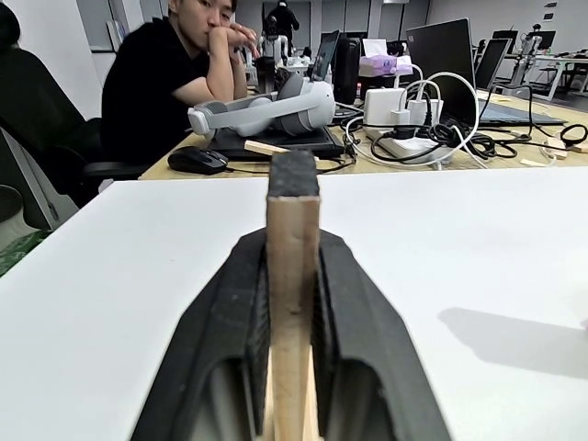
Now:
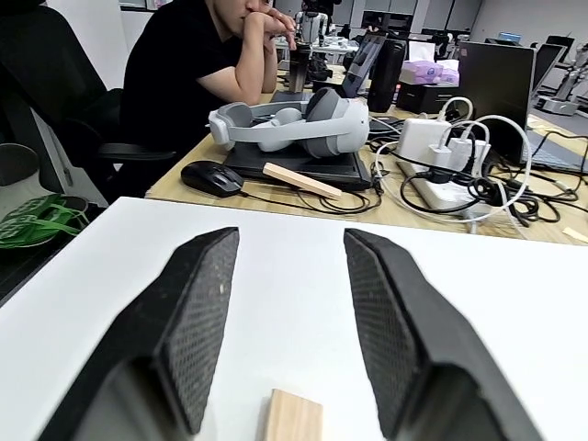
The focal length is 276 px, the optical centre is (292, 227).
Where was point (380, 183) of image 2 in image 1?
[353, 147]
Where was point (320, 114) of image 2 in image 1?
[288, 93]
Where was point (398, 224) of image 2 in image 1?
[371, 172]
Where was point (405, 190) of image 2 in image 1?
[375, 149]
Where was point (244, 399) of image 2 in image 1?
hidden
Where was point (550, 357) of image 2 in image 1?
[515, 235]
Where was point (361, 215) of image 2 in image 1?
[338, 171]
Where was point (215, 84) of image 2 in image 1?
[189, 95]
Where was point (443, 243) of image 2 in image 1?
[413, 178]
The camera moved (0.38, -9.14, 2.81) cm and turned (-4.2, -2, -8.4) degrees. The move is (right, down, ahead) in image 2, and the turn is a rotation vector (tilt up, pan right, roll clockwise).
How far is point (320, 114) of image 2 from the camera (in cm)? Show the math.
In image 1: (288, 93)
Lens distortion: small
Corrected for the turn = (288, 93) rotated by (4.2, 2, 8.4) degrees = (320, 69)
Disparity in y = 69 − 114 = -45 px
Pixels from centre = 69 − 227 = -158 px
Depth = (focal length × move down − pixels from centre × move ahead) / disparity = (276 × (-9.14) − (-158) × 2.81) / (-45) = (-2522.64 − (-443.98)) / (-45) = -2078.66 / (-45) = 46.2 cm
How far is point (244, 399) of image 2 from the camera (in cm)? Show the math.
In image 1: hidden, so can't triangulate
Depth by eye ≈ 19.8 cm
